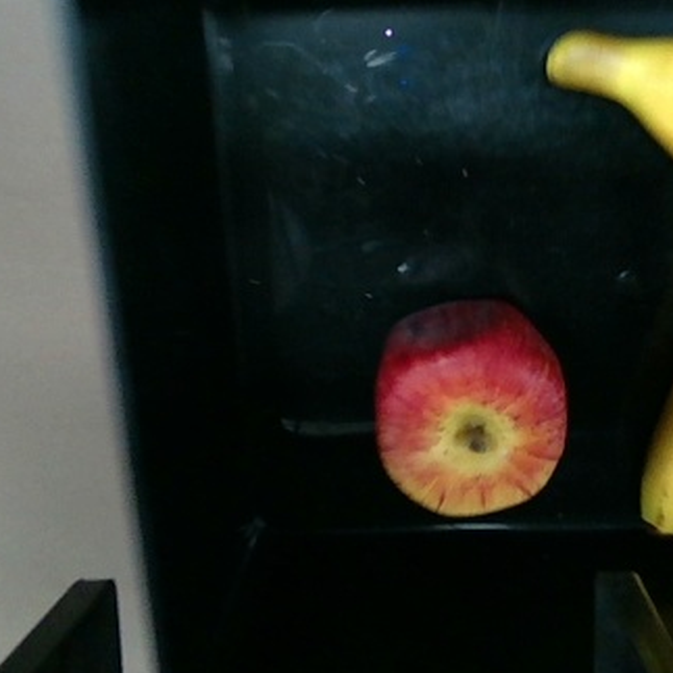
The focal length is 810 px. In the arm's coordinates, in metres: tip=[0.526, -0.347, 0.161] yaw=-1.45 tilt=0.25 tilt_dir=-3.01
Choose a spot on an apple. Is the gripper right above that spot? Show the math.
Apple: pixel (474, 436)
Spot straight below the gripper: (381, 347)
Error right in the picture ~ 0.030 m
Error up in the picture ~ -0.019 m
Picture right, in the arm's axes = (cos(yaw), sin(yaw)) = (cos(-1.45), sin(-1.45)) = (0.121, -0.993)
Picture up, in the arm's axes = (-sin(yaw), cos(yaw)) = (0.993, 0.121)
Move = error right * picture right + error up * picture up = 0.030 * (0.121, -0.993) + (-0.019) * (0.993, 0.121) = (-0.015, -0.032) m
Goal = tip + move = (0.526, -0.347) + (-0.015, -0.032) = (0.511, -0.379) m
Distance to move = sqrt((-0.015)**2 + (-0.032)**2) = 0.035 m
Lined up (within 0.02 m)? 0.035 >= 0.02, so no
